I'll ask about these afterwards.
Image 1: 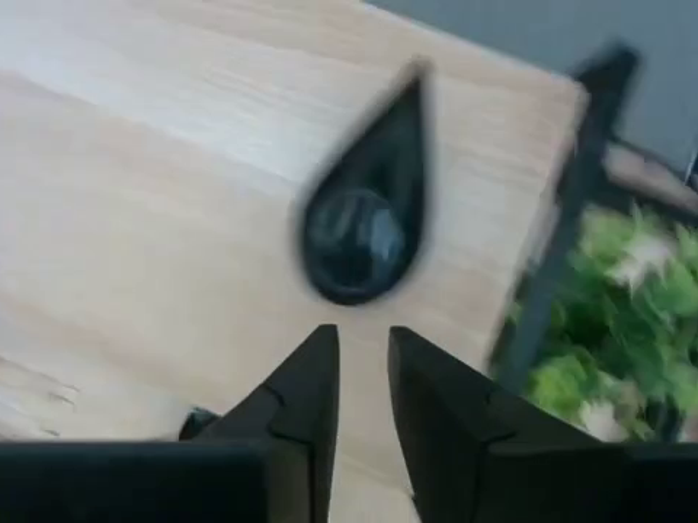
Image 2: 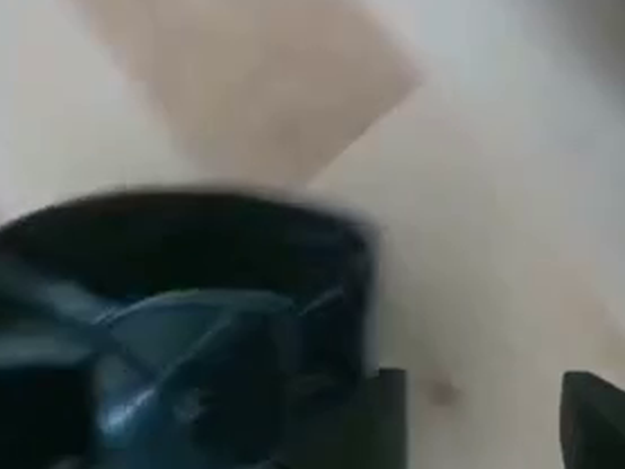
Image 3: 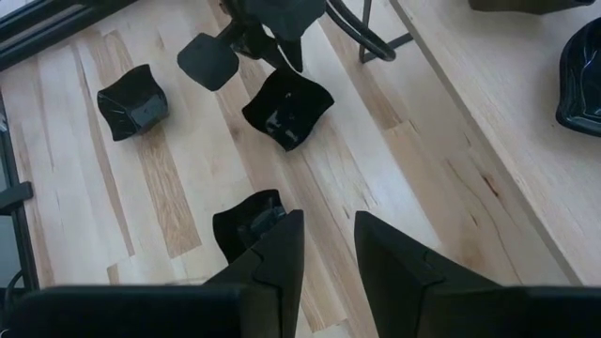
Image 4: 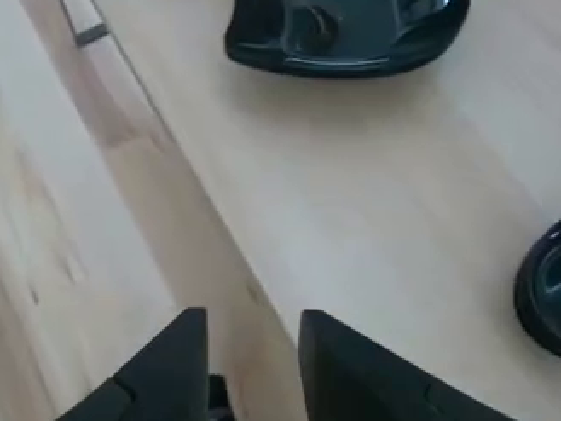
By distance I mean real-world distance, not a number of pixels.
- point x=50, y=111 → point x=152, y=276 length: 0.153 m.
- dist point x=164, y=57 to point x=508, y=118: 0.143 m.
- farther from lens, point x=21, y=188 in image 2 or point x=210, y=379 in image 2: Point x=21, y=188 in image 2.
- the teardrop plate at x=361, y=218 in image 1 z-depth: 0.180 m.
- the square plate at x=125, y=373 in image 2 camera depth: 0.123 m.
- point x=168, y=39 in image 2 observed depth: 0.158 m.
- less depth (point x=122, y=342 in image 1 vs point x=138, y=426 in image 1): Point x=122, y=342 in image 1.
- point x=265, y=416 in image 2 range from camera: 0.119 m.
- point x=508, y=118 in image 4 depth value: 0.233 m.
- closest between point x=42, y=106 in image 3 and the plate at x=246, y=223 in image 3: The plate at x=246, y=223 in image 3.
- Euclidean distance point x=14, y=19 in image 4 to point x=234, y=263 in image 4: 0.271 m.
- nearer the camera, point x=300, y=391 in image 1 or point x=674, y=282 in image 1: Point x=300, y=391 in image 1.
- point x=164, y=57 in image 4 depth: 0.239 m.
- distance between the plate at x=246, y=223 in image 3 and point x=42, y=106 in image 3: 0.388 m.
